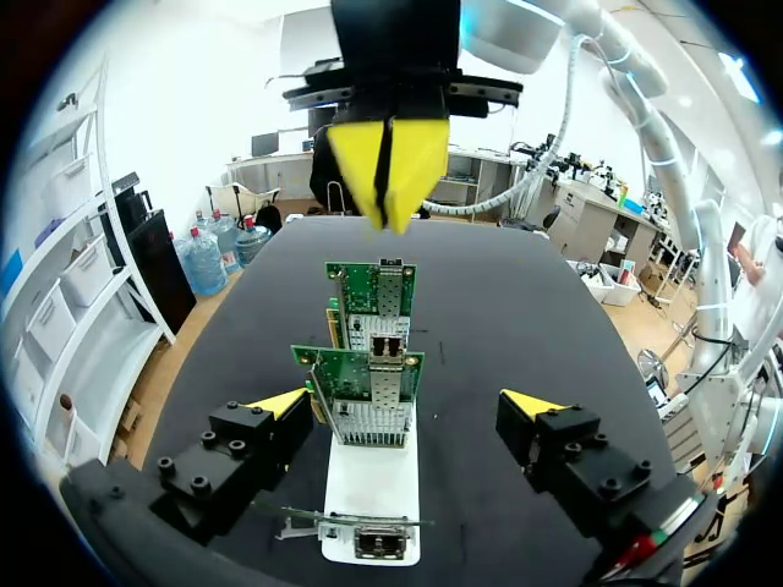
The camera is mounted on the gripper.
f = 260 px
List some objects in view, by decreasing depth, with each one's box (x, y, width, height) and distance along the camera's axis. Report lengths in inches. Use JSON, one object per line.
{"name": "gray desk", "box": [228, 147, 292, 73], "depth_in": 96.0}
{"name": "black monitor", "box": [308, 106, 28, 31], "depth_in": 77.2}
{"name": "black monitor", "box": [251, 132, 28, 25], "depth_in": 77.1}
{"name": "white storage bin", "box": [601, 263, 40, 44], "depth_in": 61.0}
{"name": "white storage bin", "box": [568, 260, 46, 43], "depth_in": 60.3}
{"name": "beige chair", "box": [206, 182, 74, 39], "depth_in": 60.3}
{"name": "gray desk", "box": [529, 181, 129, 93], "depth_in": 57.8}
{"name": "gray desk", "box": [144, 216, 530, 371], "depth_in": 15.0}
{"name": "green circuit board", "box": [325, 259, 91, 58], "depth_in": 7.3}
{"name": "green circuit board", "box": [291, 345, 134, 57], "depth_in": 5.1}

